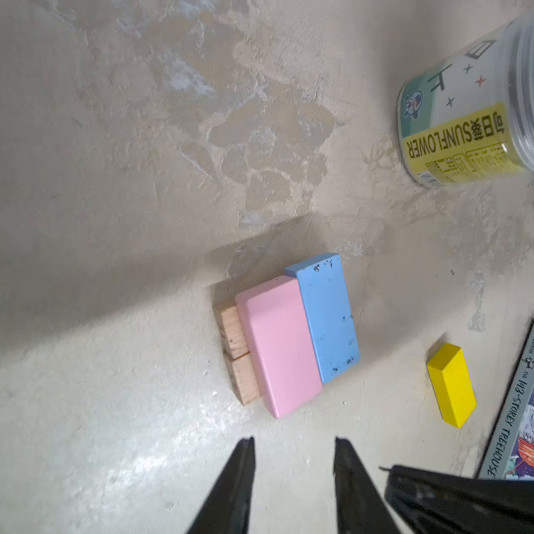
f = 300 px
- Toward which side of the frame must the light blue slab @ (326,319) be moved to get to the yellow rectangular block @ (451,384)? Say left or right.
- right
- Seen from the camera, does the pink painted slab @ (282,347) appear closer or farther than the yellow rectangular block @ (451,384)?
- closer
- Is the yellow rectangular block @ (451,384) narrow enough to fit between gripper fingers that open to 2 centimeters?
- no
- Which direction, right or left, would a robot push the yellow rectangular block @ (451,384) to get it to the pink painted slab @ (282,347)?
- left
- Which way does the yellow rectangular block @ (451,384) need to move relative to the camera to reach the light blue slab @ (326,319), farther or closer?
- closer
